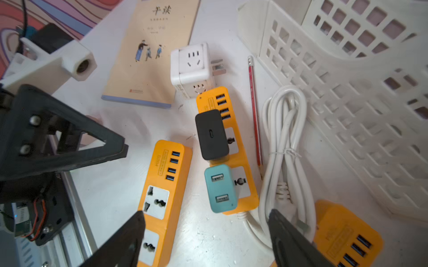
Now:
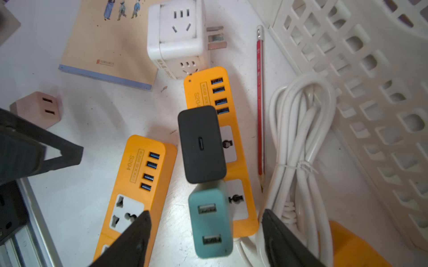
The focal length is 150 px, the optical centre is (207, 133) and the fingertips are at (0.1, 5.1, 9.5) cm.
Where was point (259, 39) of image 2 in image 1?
[250, 65]
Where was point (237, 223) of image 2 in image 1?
[242, 199]
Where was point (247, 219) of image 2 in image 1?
[250, 196]
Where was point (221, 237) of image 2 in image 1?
[228, 196]
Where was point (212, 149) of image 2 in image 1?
[219, 137]
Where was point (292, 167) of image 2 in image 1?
[280, 153]
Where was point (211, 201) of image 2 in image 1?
[220, 172]
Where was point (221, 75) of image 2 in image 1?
[223, 92]
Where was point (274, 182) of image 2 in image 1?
[268, 166]
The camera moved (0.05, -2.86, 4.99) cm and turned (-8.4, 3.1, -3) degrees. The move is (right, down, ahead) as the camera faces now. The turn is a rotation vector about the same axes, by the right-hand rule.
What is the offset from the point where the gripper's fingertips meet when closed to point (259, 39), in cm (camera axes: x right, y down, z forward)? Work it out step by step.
Match in image 1: (250, 65)
Lens distortion: small, but non-square pixels can throw off triangulation
Depth by eye ≈ 18.6 cm
Right of the camera ≈ 6.5 cm
Down from the camera ≈ -11.0 cm
From the fingertips = (right, down, depth) − fingertips = (6.5, -11.0, 18.6) − (0.1, 5.1, 9.5) = (6.4, -16.1, 9.1) cm
Is that point where the fingertips would close? no
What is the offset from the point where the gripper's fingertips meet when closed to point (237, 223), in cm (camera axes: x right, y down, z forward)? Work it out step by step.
Match in image 1: (242, 199)
Lens distortion: small
With the camera's turn undone = (242, 199) rotated by (8.4, -3.1, 3) degrees = (229, 175)
Shift in y = 175 − 223 = -48 px
Pixels from centre = 175 − 133 = 42 px
Depth = (focal length × move down − pixels from centre × move ahead) / shift = (150 × (-2.86) − 42 × 4.99) / (-48) = (-429 − 209.58) / (-48) = -638.58 / (-48) = 13.3 cm
Right of the camera ≈ 2.7 cm
Down from the camera ≈ 7.4 cm
From the fingertips = (right, down, depth) − fingertips = (2.7, 7.4, 13.3) − (0.1, 5.1, 9.5) = (2.6, 2.3, 3.8) cm
Is that point where the fingertips would close? no
